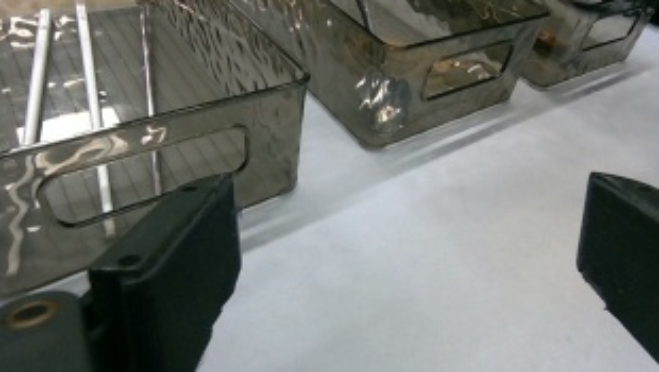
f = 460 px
How far does the spot at pixel (x=45, y=134) lie from the point of view of this shot? Roughly is fine. Answer: 0.28 metres
Less than 0.5 metres between the lens and the spot at pixel (x=311, y=181)? Write 1 for yes and 0 for no. Answer: 1
What's the camera depth reading for the spot at pixel (x=266, y=128)? Roughly is fine. Answer: 0.22 metres
How much distance separates the camera from the spot at pixel (x=458, y=98)? Roughly is fine. Answer: 0.32 metres
What's the camera depth reading for the spot at pixel (x=455, y=349)? Roughly is fine. Answer: 0.21 metres
please estimate depth for the spot at pixel (x=100, y=130)
Roughly is fine. Answer: 0.18 metres
What's the distance from my viewpoint to the spot at pixel (x=277, y=294)? Roughly is fine. Answer: 0.22 metres
